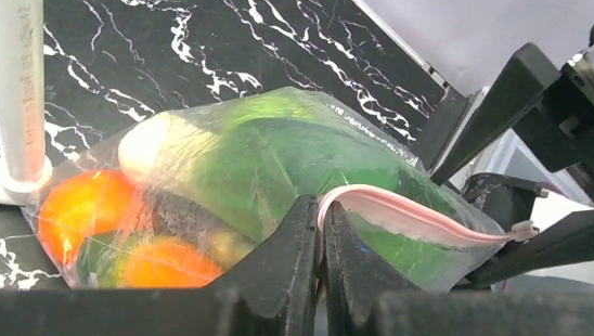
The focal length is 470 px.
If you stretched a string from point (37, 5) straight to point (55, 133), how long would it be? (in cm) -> 24.4 centimeters
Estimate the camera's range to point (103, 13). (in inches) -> 18.4 inches
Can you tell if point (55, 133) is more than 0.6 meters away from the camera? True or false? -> false
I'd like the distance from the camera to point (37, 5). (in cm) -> 18.9 centimeters
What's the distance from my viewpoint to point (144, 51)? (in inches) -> 18.5 inches
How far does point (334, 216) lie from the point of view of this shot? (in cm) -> 12.7 centimeters
